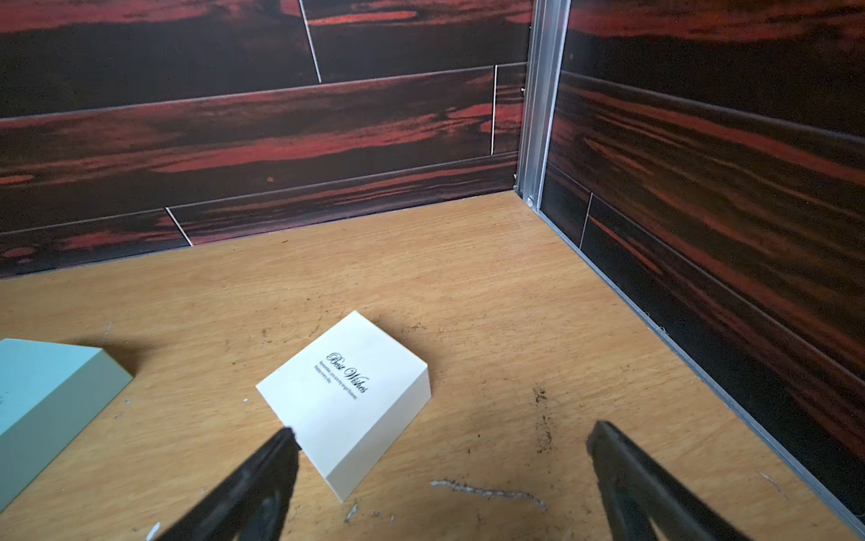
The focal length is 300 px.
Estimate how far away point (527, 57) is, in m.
0.416
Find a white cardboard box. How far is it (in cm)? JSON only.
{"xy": [349, 391], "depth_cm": 18.9}
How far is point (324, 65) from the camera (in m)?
0.360
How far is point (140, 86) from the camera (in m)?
0.327
